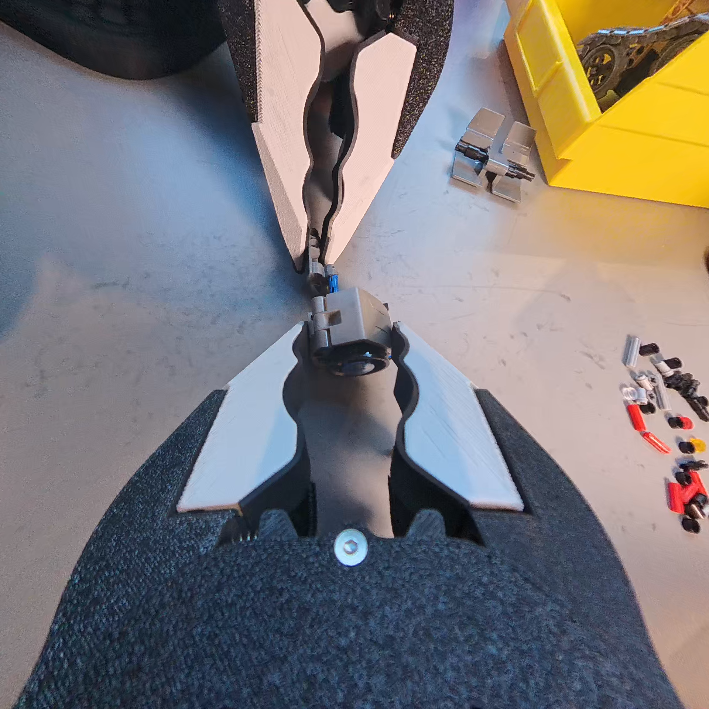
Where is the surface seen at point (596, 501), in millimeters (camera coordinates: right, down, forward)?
(135, 82, 166)

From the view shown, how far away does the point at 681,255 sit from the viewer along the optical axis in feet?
0.81

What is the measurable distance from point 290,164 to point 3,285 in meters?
0.15

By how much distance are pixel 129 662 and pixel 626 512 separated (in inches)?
8.98

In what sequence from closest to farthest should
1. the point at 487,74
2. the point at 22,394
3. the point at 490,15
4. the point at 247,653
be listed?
the point at 247,653 → the point at 22,394 → the point at 487,74 → the point at 490,15

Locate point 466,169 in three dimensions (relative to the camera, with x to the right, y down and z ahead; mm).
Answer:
(84, -138, 222)

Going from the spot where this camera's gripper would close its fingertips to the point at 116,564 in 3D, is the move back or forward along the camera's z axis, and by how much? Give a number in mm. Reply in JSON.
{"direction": "back", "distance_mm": 100}

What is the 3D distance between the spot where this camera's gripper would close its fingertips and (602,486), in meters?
0.17

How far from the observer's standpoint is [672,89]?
166 mm

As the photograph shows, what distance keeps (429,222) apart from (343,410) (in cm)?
14.2

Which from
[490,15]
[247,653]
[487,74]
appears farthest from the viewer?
[490,15]

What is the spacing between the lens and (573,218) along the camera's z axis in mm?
234

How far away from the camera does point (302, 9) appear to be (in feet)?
0.36

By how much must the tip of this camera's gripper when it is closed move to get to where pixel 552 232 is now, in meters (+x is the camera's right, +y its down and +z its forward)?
(0.150, -0.078, 0.072)

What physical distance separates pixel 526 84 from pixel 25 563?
1.423ft

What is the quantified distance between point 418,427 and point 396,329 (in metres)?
0.06

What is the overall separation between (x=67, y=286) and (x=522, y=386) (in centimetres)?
24.9

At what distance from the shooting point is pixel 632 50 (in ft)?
0.80

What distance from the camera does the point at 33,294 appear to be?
14.1cm

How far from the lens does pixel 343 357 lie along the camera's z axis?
0.426ft

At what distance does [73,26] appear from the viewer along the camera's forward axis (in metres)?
0.17

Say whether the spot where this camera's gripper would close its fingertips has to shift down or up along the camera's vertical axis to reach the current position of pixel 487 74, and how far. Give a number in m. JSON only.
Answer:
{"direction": "up", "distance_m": 0.240}

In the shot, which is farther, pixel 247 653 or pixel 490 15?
pixel 490 15

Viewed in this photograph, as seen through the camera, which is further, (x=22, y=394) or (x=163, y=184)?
(x=163, y=184)

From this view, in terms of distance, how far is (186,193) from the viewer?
17.4 cm

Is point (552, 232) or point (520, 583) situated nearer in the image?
point (520, 583)

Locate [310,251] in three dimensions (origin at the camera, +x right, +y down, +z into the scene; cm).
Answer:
(-2.2, -5.3, 15.3)
